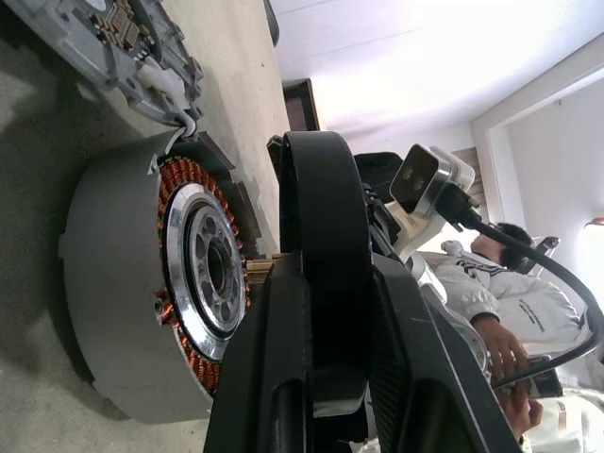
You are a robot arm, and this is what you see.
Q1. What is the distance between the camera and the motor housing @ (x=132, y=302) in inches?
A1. Approximately 3.5 inches

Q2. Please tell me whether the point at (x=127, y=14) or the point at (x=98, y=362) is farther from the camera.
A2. The point at (x=127, y=14)

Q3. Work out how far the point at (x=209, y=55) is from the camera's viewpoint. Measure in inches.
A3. Approximately 9.7 inches

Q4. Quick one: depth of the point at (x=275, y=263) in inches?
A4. Approximately 3.7 inches

